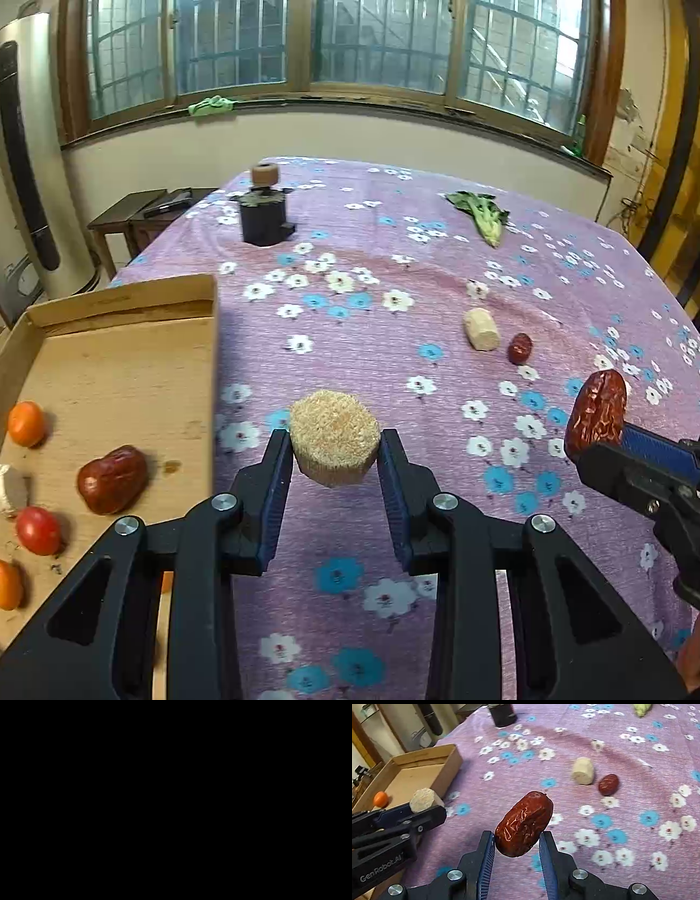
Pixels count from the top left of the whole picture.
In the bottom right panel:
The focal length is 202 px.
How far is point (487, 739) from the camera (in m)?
0.421
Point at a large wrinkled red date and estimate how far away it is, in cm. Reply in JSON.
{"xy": [524, 823], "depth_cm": 11.8}
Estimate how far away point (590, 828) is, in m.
0.209
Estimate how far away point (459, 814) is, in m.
0.285
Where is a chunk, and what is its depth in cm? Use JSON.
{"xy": [425, 799], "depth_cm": 18.6}
